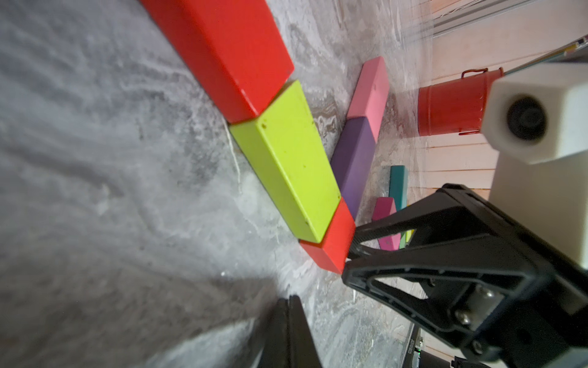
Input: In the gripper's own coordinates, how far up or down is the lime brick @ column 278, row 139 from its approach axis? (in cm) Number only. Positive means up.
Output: 7
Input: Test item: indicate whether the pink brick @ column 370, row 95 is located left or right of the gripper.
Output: right
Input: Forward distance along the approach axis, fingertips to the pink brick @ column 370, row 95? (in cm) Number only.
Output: 9
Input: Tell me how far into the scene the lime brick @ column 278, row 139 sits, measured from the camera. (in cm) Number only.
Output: 7
